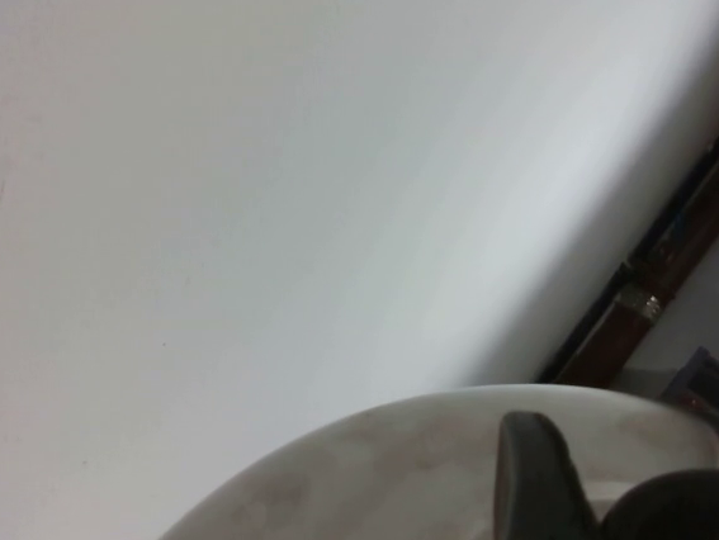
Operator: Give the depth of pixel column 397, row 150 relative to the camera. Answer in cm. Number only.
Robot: 64.0
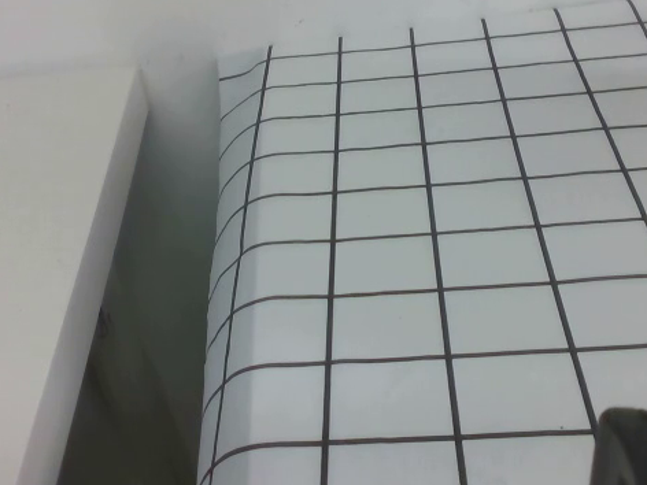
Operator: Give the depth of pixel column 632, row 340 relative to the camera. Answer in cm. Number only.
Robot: 33.8
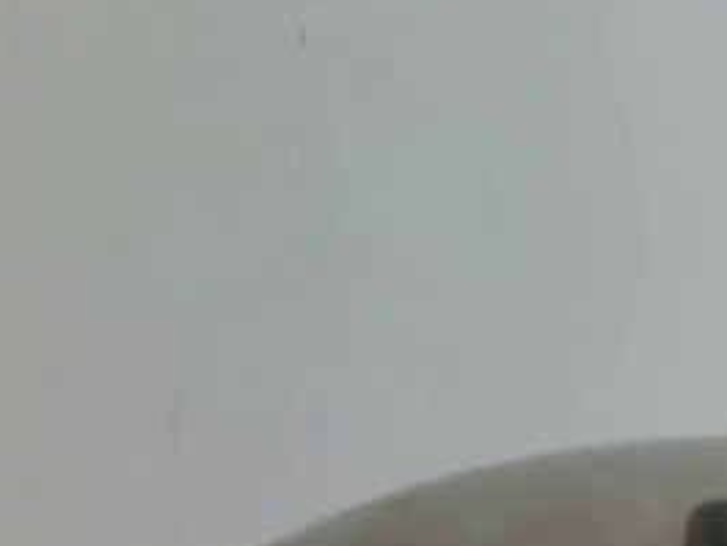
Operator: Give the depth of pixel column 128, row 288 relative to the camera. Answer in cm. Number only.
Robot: 43.3
